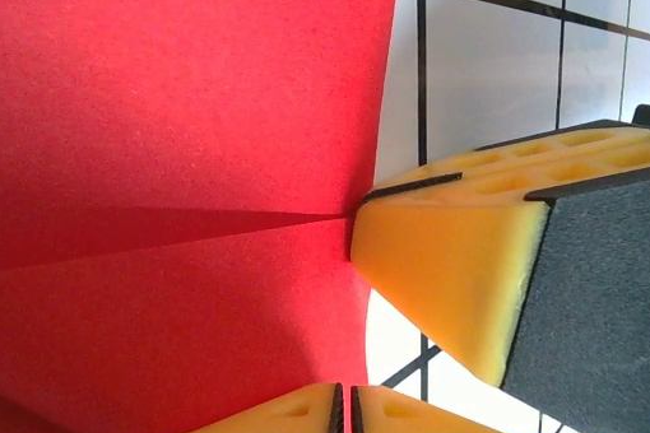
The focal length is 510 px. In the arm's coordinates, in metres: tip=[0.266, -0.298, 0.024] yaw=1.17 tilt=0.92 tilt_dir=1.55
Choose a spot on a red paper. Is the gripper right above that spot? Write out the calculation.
Red paper: pixel (165, 106)
Going straight down, the gripper lands at: (299, 386)
Error right in the image: about -0.026 m
Error up in the image: about 0.054 m
Image right, in the arm's axes = (cos(yaw), sin(yaw)) = (cos(1.17), sin(1.17)) = (0.390, 0.921)
Image up, in the arm's axes = (-sin(yaw), cos(yaw)) = (-0.921, 0.390)
Move = error right * image right + error up * image up = -0.026 * (0.390, 0.921) + 0.054 * (-0.921, 0.390) = (-0.060, -0.003) m
Goal = tip + move = (0.266, -0.298) + (-0.060, -0.003) = (0.206, -0.301) m
Distance to move = sqrt((-0.060)^2 + (-0.003)^2) = 0.060 m
Lined up (within 0.02 m)? 0.060 >= 0.02, so no
